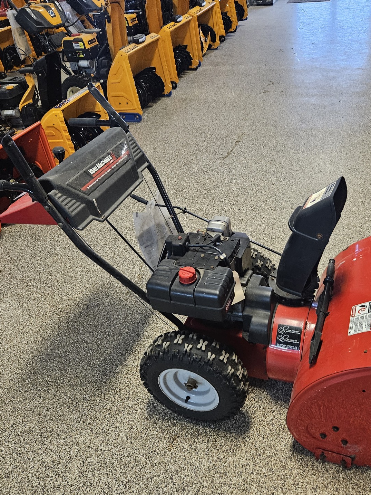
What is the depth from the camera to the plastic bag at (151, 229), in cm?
146.5
